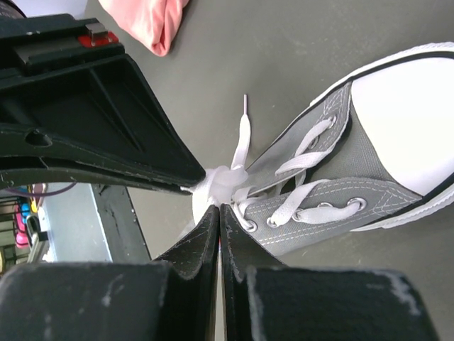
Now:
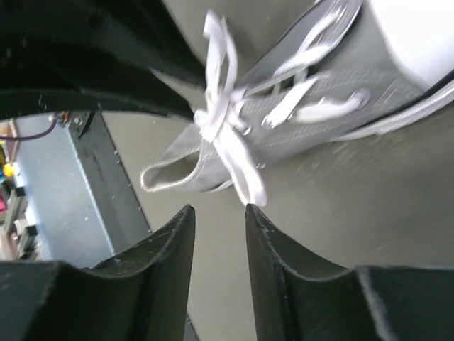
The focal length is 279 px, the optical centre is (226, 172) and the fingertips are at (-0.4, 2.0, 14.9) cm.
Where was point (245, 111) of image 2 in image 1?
[249, 211]
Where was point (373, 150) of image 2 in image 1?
[378, 243]
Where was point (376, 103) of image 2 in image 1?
[374, 208]
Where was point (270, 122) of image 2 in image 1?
[274, 222]
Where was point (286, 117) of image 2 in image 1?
[288, 219]
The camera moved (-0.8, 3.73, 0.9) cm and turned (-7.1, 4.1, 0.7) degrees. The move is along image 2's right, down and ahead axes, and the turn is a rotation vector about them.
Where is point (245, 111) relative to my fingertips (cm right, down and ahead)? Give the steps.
Same point in image 1: (249, 211)
Lens distortion: small
Corrected for the turn = (249, 211) rotated by (7.1, -4.1, -0.7) degrees = (229, 176)
Shift in y = 176 − 111 = 65 px
Pixels from centre = 176 − 172 = 4 px
Depth = (focal length × move down − pixels from centre × move ahead) ÷ shift = (279 × 3.73 − 4 × 0.9) ÷ 65 = (1040.67 − 3.6) ÷ 65 = 1037.07 ÷ 65 = 16.0 cm
Right of the camera = (x − centre x) × depth ÷ focal length = (245 − 226) × 16.0 ÷ 279 = 1.1 cm
Down from the camera = (y − centre y) × depth ÷ focal length = (111 − 172) × 16.0 ÷ 279 = -3.5 cm
From the fingertips = (right, down, depth) − fingertips = (1.1, -3.5, 16.0) − (-0.4, 2.0, 14.9) = (1.5, -5.5, 1.1) cm
Would the fingertips close on that exact spot? no
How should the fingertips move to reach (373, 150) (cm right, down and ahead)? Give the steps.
Same point in image 1: (378, 243)
Lens distortion: small
Corrected for the turn = (378, 243) rotated by (7.1, -4.1, -0.7) degrees = (351, 204)
Shift in y = 204 − 150 = 54 px
Pixels from centre = 204 − 172 = 32 px
Depth = (focal length × move down − pixels from centre × move ahead) ÷ shift = (279 × 3.73 − 32 × 0.9) ÷ 54 = (1040.67 − 28.8) ÷ 54 = 1011.87 ÷ 54 = 18.7 cm
Right of the camera = (x − centre x) × depth ÷ focal length = (373 − 226) × 18.7 ÷ 279 = 9.9 cm
Down from the camera = (y − centre y) × depth ÷ focal length = (150 − 172) × 18.7 ÷ 279 = -1.5 cm
From the fingertips = (right, down, depth) − fingertips = (9.9, -1.5, 18.7) − (-0.4, 2.0, 14.9) = (10.3, -3.5, 3.8) cm
Would the fingertips close on that exact spot? no
